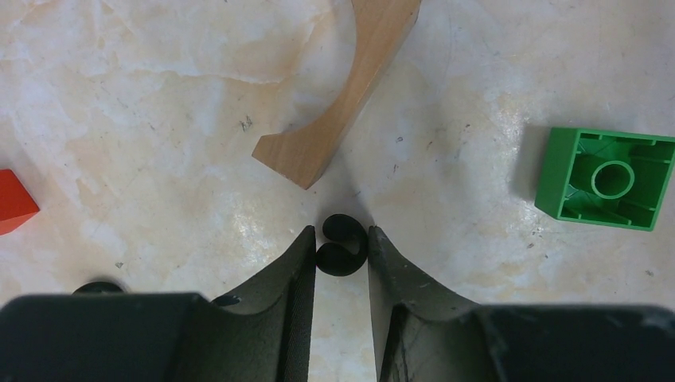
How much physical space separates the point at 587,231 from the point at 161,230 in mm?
190

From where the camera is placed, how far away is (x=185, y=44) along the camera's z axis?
0.477 feet

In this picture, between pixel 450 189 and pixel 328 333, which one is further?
pixel 328 333

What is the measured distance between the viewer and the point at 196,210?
0.161 metres

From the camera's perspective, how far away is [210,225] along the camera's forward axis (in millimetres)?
162

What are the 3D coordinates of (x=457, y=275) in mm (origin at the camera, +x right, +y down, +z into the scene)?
(50, 37, 151)

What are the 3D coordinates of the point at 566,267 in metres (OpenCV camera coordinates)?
(0.094, 0.032, 0.144)

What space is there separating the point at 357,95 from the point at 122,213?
5.15 inches

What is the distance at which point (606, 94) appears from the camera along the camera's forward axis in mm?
128

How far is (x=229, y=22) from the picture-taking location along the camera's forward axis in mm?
141

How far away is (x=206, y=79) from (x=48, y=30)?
0.253 feet

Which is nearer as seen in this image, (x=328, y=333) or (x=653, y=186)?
(x=653, y=186)

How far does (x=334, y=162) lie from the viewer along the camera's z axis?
0.485 feet

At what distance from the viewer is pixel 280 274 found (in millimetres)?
92

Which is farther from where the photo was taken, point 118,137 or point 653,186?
point 118,137

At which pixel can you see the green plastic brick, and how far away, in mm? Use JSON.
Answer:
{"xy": [606, 179], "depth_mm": 121}

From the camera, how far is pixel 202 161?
0.156 metres

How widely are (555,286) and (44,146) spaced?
0.245m
